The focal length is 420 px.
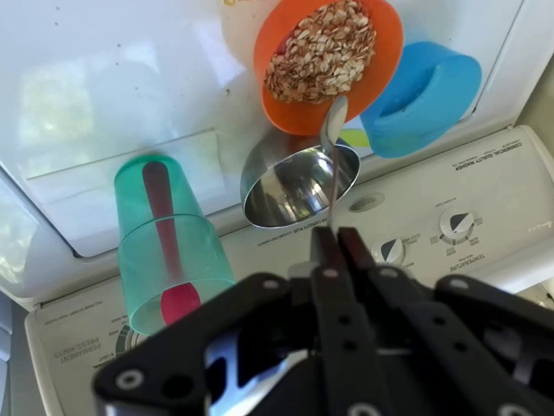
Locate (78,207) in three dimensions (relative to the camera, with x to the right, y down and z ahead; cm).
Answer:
(-18.8, 0.0, 39.2)

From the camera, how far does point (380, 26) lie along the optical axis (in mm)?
328

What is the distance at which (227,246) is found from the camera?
1.652ft

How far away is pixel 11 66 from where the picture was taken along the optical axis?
0.897 ft

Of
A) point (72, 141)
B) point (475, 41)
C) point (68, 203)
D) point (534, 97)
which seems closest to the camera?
point (72, 141)

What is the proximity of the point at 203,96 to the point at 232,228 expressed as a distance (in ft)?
0.67

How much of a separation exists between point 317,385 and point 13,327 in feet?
2.22

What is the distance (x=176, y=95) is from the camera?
33.9cm

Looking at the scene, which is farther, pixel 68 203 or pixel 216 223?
pixel 216 223

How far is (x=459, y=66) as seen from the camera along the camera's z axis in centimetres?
38.6

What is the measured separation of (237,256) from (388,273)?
1.239ft

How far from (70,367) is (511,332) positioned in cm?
45.8

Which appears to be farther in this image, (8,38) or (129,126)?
(129,126)

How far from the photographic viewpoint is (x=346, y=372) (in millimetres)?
79

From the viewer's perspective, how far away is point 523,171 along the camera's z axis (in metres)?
0.56

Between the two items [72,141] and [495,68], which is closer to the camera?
[72,141]

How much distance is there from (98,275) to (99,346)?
0.08m

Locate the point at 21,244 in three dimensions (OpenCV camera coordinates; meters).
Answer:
(-0.248, 0.035, 0.399)

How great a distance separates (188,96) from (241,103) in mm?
49

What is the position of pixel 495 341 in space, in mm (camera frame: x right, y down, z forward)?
(57, 35, 114)

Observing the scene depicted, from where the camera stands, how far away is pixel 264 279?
121 millimetres

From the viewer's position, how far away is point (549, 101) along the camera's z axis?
61.8 cm

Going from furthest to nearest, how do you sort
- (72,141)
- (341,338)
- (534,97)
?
1. (534,97)
2. (72,141)
3. (341,338)
